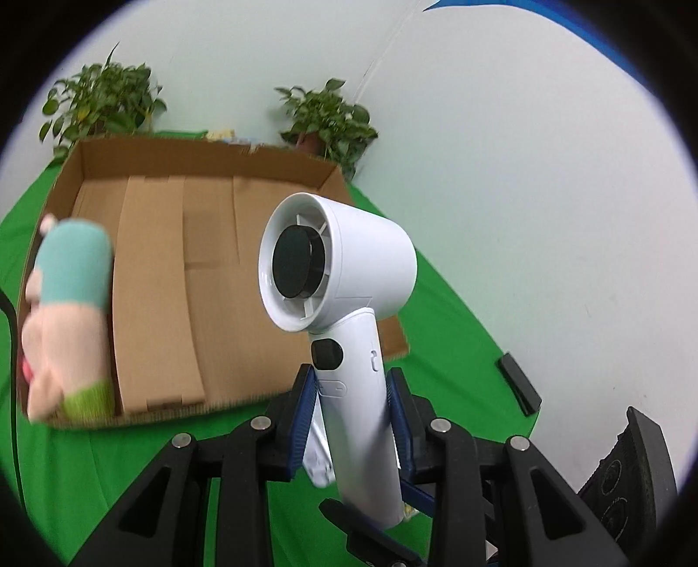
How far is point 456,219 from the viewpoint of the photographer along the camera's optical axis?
0.726 m

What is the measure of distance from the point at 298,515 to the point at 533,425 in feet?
1.821

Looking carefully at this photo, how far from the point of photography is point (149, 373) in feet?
0.561

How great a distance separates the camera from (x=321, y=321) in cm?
10.1

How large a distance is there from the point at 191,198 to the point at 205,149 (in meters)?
0.076

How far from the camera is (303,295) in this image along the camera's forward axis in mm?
103

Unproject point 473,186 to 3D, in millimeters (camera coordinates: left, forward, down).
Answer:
(-350, 663, -335)

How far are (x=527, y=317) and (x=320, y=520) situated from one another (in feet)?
2.091

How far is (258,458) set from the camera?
64 mm

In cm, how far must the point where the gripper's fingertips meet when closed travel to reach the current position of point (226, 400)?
19.7

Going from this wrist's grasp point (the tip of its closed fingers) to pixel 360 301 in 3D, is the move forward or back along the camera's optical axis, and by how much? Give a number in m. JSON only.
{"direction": "back", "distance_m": 0.025}

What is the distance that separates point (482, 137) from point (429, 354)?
63.8cm

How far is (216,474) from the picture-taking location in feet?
0.211

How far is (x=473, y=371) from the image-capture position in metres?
0.514

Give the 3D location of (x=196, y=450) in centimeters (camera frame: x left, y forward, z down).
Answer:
(4.8, 6.4, 4.6)

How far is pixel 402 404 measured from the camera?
0.092 m

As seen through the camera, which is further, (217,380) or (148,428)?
(217,380)

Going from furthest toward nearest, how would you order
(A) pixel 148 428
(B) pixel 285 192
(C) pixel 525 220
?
(C) pixel 525 220
(B) pixel 285 192
(A) pixel 148 428

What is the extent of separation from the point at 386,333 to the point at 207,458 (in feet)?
1.101

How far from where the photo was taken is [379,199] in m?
0.971

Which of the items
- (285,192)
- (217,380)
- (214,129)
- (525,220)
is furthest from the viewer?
(214,129)

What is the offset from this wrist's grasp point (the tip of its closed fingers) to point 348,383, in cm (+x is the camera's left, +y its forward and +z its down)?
(0.1, -2.8, -0.3)

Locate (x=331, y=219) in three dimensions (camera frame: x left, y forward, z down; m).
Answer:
(0.008, 0.095, -0.031)

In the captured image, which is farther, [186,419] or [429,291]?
[429,291]

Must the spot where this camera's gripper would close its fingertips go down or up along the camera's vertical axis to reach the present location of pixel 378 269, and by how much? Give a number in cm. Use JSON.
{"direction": "up", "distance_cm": 4.8}

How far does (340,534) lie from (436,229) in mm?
801
